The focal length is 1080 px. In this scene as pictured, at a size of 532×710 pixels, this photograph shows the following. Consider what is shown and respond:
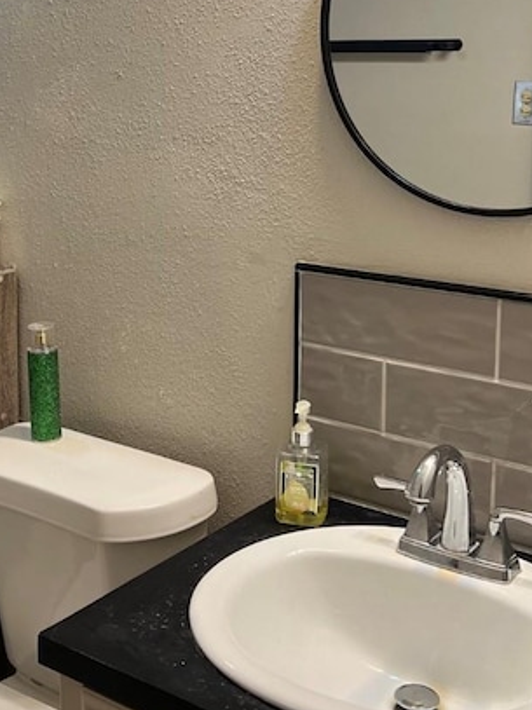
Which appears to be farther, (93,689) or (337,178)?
(337,178)

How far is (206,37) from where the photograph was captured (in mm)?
1661

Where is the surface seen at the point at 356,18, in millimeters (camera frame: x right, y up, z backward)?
(130, 475, -1500)

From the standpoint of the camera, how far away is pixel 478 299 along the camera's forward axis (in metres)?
1.49

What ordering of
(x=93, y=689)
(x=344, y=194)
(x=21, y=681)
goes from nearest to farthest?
(x=93, y=689) < (x=344, y=194) < (x=21, y=681)

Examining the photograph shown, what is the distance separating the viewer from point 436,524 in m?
1.50

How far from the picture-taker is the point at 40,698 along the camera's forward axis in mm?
1816

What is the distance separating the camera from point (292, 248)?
1.65 meters

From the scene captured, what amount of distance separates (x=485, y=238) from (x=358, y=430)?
35cm

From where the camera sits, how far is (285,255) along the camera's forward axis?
166cm

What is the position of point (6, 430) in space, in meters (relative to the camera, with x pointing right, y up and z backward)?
(-0.47, -0.13, -1.96)

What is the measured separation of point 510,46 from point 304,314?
494 mm

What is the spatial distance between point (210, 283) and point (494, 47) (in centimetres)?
60

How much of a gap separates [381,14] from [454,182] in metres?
0.26

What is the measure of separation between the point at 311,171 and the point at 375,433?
40 cm

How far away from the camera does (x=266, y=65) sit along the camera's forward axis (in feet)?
5.28

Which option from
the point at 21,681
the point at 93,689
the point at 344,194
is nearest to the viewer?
the point at 93,689

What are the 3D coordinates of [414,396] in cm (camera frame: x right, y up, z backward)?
(21, -6, -158)

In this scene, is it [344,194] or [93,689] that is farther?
[344,194]

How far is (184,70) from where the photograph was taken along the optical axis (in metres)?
1.70

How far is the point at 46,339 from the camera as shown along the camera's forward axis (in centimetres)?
186

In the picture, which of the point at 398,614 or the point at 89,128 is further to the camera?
the point at 89,128

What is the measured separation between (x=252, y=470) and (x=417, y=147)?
0.60 m
